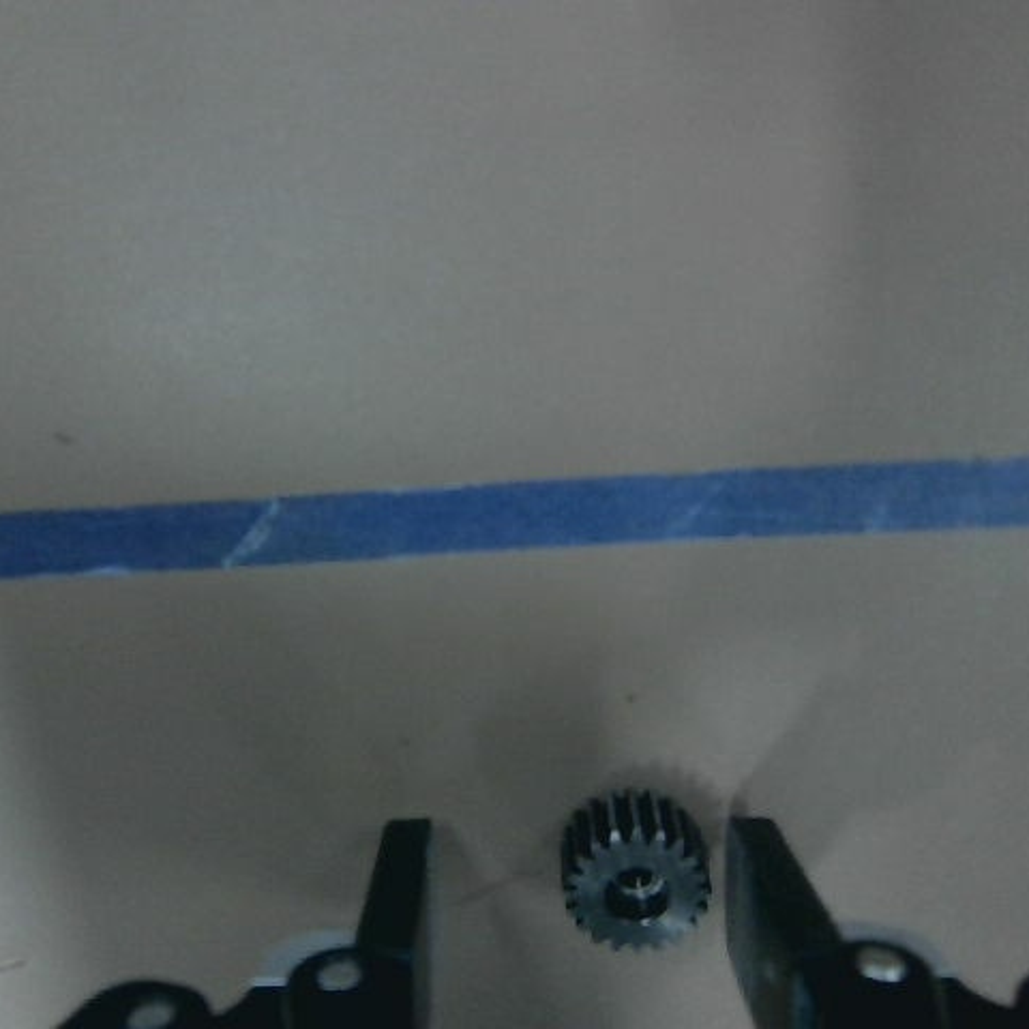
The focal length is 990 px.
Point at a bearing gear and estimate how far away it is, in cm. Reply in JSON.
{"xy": [637, 873], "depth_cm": 15.2}
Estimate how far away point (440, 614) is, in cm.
14.4
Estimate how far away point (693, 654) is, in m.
0.145
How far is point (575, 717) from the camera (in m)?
0.149
